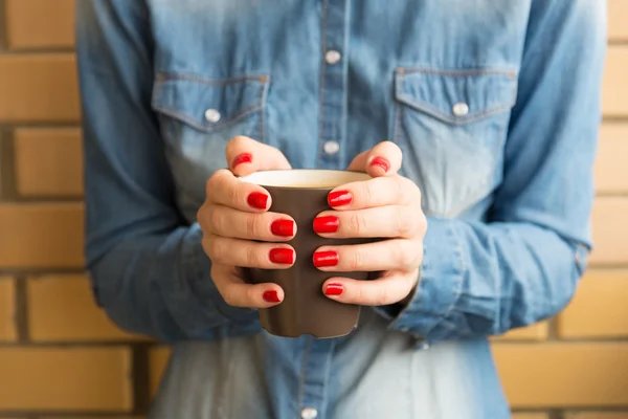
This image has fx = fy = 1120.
Question: How far is the cup near (305, 243) from me, looking through this camera (cm)?
Answer: 82.1 centimeters

Question: The cup near (305, 243) — how wide is it in reality (cm)?
Answer: 10.0 centimeters

Question: How broad is the shirt pocket near (452, 132) (cm)?
Answer: 10.2 centimeters

